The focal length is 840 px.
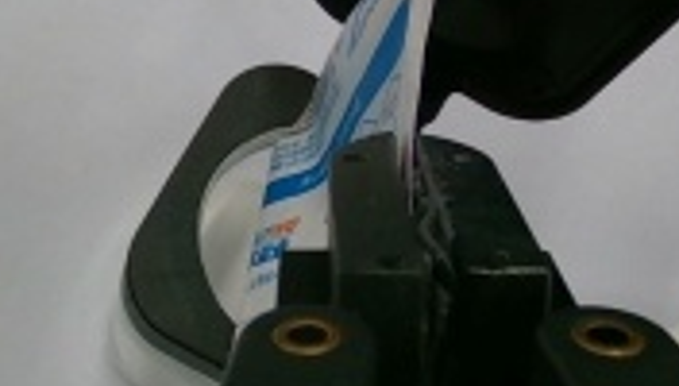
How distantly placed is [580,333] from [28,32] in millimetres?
242

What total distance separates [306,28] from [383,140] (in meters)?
0.193

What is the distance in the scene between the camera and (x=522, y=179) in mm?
310

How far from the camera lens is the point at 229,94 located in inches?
7.68

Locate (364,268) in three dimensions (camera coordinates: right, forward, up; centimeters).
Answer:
(0.2, 8.2, -0.7)

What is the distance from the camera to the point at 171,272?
6.94 inches

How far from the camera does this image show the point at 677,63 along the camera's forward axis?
13.97 inches

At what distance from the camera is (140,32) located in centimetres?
28.5

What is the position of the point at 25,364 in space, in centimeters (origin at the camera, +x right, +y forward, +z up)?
(-9.0, 23.7, -4.9)

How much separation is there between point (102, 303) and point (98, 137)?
0.179ft

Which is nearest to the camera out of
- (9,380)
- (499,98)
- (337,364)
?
(337,364)

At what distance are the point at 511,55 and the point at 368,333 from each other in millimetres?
126

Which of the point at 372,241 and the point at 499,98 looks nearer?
the point at 372,241

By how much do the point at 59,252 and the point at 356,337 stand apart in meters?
0.196

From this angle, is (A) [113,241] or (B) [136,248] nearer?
(B) [136,248]

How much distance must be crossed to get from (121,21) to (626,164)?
19.7 cm

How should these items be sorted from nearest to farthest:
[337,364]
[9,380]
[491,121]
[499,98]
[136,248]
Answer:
[337,364], [136,248], [499,98], [9,380], [491,121]

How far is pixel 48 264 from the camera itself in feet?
0.815

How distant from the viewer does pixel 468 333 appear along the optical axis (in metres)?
0.082

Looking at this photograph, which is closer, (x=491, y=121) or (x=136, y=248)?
(x=136, y=248)

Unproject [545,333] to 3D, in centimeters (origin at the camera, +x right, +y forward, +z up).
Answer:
(1.9, 7.6, -1.3)

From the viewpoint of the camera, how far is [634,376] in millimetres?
70

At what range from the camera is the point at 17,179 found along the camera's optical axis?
255mm
